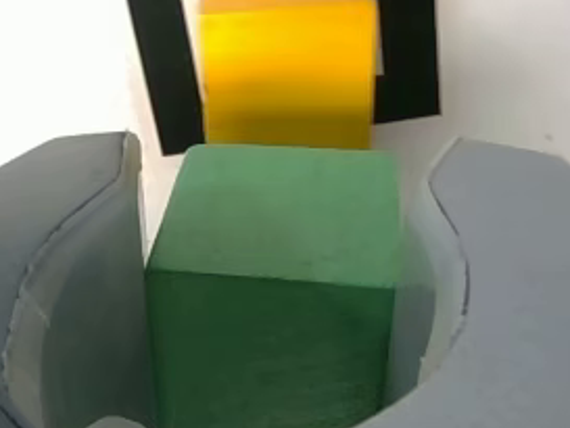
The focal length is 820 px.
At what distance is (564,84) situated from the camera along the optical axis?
289 mm

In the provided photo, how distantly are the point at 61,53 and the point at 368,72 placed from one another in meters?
0.126

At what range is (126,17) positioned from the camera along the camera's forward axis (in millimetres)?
268

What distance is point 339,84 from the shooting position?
19.4cm

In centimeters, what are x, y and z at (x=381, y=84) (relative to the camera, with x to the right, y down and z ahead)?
(3.1, -4.4, 28.5)

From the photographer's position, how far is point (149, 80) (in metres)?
0.280

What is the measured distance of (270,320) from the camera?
0.115 metres

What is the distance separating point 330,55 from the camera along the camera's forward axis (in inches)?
7.48

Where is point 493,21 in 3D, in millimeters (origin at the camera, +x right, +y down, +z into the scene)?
(65, -61, 276)

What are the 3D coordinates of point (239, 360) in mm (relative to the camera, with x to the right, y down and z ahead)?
(-7, 21, 118)

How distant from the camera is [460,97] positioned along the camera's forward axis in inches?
11.38

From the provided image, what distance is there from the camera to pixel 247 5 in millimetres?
188

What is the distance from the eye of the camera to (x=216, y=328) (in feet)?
0.382
